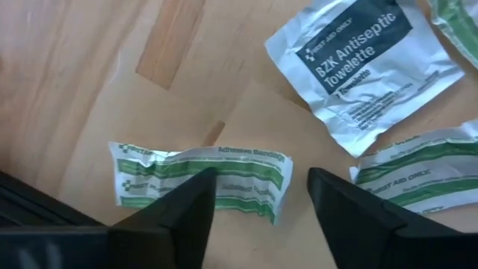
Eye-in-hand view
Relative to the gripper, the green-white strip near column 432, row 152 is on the right.
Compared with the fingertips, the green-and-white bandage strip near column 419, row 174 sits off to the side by 5.6cm to the right.
